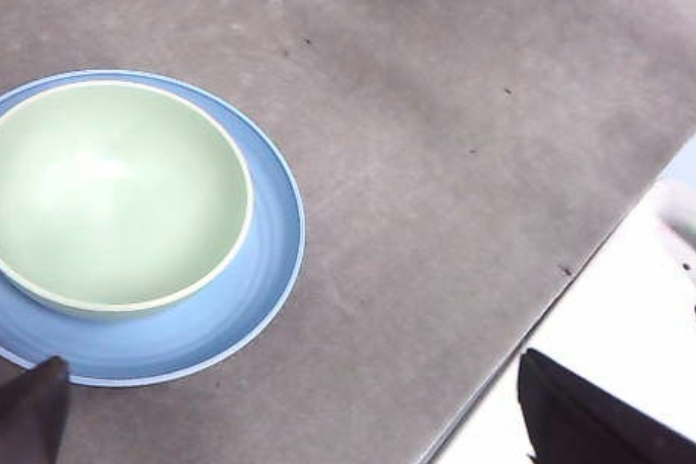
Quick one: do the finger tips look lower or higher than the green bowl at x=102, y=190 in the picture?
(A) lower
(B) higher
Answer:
A
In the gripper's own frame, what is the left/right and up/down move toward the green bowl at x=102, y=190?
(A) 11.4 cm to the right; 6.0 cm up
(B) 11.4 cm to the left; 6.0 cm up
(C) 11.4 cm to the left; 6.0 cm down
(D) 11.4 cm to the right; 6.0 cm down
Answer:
C
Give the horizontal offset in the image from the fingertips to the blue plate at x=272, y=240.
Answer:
1.5 cm to the left
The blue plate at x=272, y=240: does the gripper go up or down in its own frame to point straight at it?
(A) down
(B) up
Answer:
A
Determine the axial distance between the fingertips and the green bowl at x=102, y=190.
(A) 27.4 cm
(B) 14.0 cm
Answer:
A
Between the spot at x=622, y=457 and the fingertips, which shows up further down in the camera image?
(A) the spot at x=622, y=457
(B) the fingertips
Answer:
A
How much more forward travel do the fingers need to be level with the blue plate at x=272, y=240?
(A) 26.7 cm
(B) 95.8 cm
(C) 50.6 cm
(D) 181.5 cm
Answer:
A
